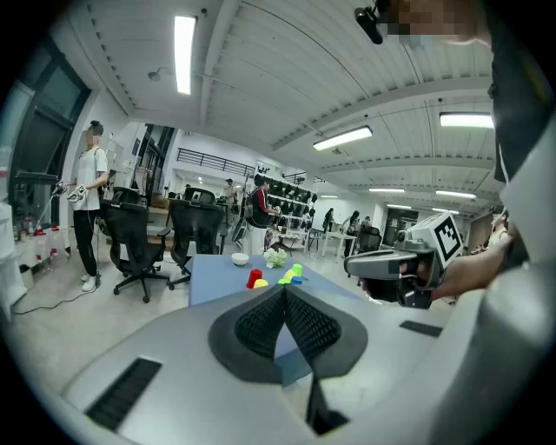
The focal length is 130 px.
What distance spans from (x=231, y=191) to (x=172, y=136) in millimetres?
3083

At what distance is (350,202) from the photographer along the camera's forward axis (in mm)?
5065

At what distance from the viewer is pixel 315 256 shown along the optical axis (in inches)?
143.76

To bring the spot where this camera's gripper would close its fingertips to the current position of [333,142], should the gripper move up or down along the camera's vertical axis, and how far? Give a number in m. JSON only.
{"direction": "up", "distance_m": 1.512}

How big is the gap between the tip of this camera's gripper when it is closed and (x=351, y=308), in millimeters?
59

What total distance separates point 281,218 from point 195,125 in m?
3.22

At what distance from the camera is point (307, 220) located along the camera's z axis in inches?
151.30

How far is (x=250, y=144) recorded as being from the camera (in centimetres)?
322.1

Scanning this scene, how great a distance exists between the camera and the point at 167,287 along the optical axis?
1.17 meters

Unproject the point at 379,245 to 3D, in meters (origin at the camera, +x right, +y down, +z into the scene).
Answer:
(2.114, 0.543, 2.419)

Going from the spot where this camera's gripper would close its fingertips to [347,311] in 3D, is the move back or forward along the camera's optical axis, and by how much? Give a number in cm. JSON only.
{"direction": "back", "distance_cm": 5.3}

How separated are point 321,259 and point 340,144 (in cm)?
297.0

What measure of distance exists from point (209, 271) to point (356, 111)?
246.5 centimetres

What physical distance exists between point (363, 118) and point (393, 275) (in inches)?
101.52

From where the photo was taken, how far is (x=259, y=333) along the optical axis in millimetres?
67

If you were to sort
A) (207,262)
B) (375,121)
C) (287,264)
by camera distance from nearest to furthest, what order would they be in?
(207,262) → (287,264) → (375,121)

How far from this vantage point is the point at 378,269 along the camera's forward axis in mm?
139

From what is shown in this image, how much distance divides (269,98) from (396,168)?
11.302 feet

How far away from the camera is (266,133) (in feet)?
9.43

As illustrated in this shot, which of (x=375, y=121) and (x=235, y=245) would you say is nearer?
(x=375, y=121)

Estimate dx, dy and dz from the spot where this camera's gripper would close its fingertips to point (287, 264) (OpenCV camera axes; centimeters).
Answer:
(3.3, 25.5, 77.5)

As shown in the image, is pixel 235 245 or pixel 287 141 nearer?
pixel 287 141

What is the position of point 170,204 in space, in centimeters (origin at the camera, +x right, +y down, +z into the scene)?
(-99.8, -14.3, 97.4)

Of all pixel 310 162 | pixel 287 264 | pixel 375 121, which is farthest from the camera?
pixel 310 162

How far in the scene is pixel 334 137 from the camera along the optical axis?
1.97m

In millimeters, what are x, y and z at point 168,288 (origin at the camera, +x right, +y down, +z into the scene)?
(-1318, 807, 1153)
